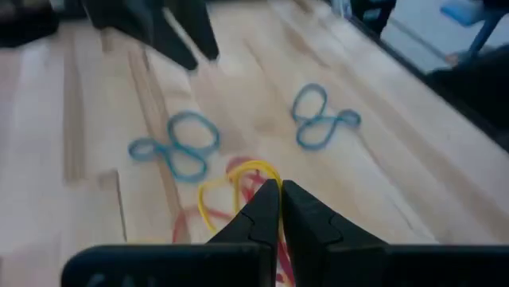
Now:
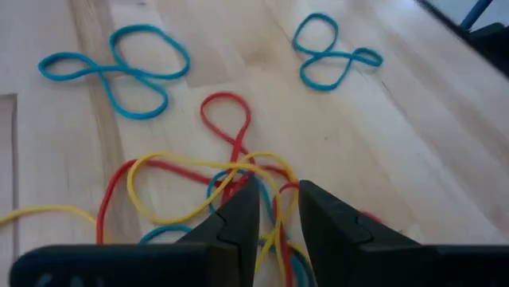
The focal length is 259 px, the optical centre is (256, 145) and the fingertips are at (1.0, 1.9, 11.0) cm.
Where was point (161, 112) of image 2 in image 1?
[202, 174]
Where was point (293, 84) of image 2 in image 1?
[290, 146]
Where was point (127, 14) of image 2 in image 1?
[176, 105]
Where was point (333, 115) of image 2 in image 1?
[320, 167]
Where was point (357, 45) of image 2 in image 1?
[341, 108]
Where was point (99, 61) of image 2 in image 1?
[162, 142]
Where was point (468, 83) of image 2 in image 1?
[433, 129]
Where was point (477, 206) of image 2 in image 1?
[429, 229]
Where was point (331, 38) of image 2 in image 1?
[321, 105]
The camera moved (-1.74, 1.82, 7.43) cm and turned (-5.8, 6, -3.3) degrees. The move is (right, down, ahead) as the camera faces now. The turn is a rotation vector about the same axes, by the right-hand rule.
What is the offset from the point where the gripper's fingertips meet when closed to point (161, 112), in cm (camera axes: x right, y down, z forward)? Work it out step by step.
In image 1: (202, 174)
Lens distortion: small
Without the rotation = (202, 174) rotated by (5.8, -6, 3.3) degrees = (172, 144)
Shift in y = 144 - 112 = 32 px
Pixels from centre = 144 - 145 = -1 px
Depth = (focal length × move down - pixels from centre × move ahead) / shift = (259 × 1.82 - (-1) × 7.43) / 32 = (471.38 - (-7.43)) / 32 = 478.81 / 32 = 15.0 cm
Right of the camera = (x - centre x) × depth / focal length = (161 - 256) × 15.0 / 259 = -5.5 cm
Down from the camera = (y - centre y) × depth / focal length = (112 - 145) × 15.0 / 259 = -1.9 cm
From the fingertips = (right, down, depth) - fingertips = (-5.5, -1.9, 15.0) - (1.0, 1.9, 11.0) = (-6.5, -3.8, 4.0) cm
Between the fingers? no
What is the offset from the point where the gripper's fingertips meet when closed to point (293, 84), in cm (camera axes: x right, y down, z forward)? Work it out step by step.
In image 1: (290, 146)
Lens distortion: small
Without the rotation = (290, 146) rotated by (5.8, -6, 3.3) degrees = (263, 121)
Shift in y = 121 - 84 = 37 px
Pixels from centre = 121 - 145 = -24 px
Depth = (focal length × move down - pixels from centre × move ahead) / shift = (259 × 1.82 - (-24) × 7.43) / 37 = (471.38 - (-178.32)) / 37 = 649.7 / 37 = 17.6 cm
Right of the camera = (x - centre x) × depth / focal length = (293 - 256) × 17.6 / 259 = 2.5 cm
Down from the camera = (y - centre y) × depth / focal length = (84 - 145) × 17.6 / 259 = -4.1 cm
From the fingertips = (right, down, depth) - fingertips = (2.5, -4.1, 17.6) - (1.0, 1.9, 11.0) = (1.5, -6.0, 6.6) cm
Between the fingers? no
